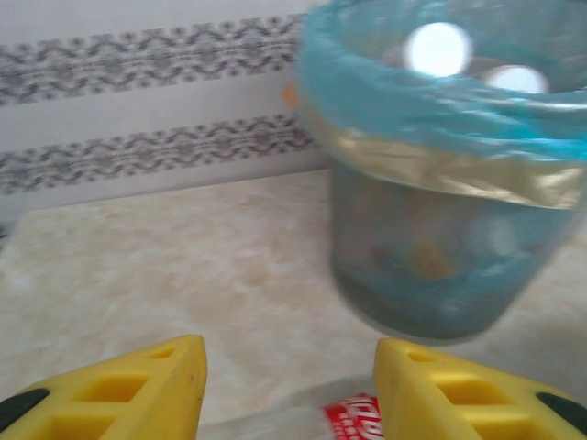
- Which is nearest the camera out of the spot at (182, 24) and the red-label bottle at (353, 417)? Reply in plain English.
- Looks like the red-label bottle at (353, 417).
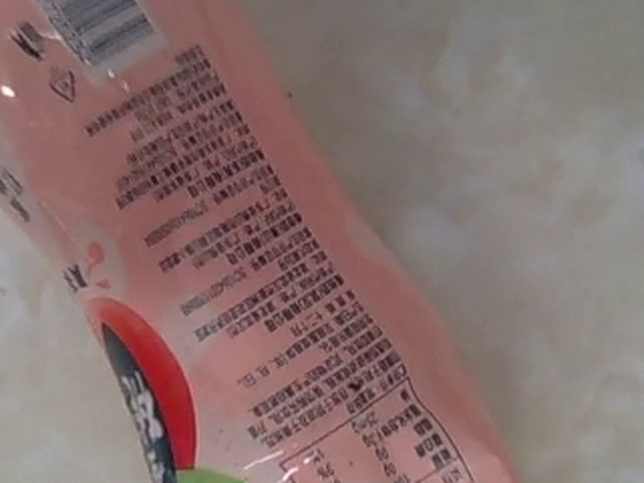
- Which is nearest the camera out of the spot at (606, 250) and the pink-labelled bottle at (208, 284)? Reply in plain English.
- Looks like the pink-labelled bottle at (208, 284).
